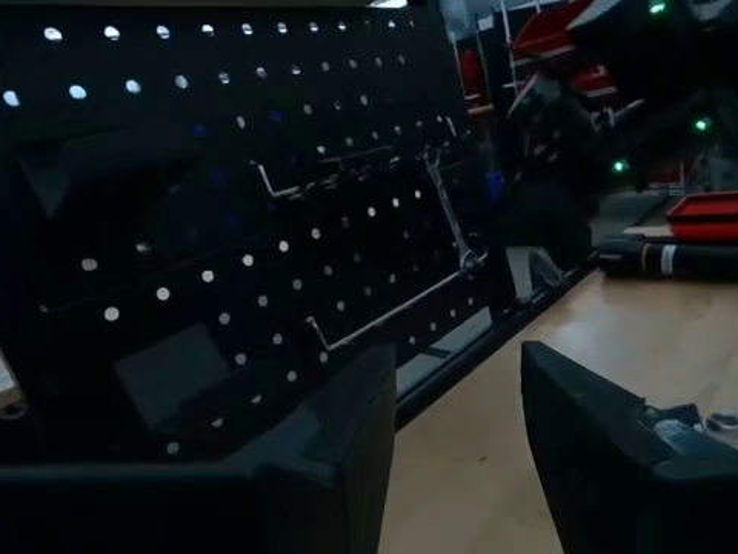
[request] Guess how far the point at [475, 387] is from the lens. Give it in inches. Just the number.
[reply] 18.4
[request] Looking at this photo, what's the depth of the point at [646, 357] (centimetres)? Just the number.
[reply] 43.3
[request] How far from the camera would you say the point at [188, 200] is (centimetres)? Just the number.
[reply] 34.9
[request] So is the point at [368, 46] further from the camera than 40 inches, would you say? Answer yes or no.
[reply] no
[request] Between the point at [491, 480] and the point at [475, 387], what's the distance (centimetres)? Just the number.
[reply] 13.0
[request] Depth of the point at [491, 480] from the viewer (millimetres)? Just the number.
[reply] 345
